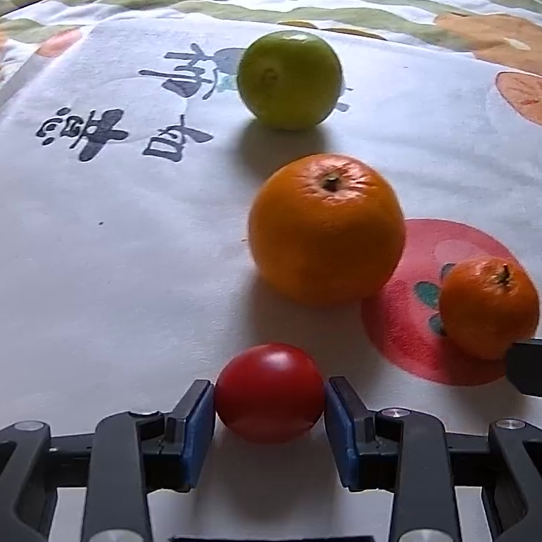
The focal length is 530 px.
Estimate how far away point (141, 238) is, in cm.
21.3
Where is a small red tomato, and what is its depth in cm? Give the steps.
Position in the image: (270, 392)
Edges: (269, 344), (269, 443)
Apparent span = 443 − 344 = 99 px
Actual span ≈ 2.8 cm
Depth = focal length × actual span / apparent span = 530 × 2.8 / 99 = 15.0 cm
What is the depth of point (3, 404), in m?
0.163
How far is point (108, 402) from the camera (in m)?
0.167
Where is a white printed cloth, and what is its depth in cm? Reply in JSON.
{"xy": [68, 278], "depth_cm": 19.8}
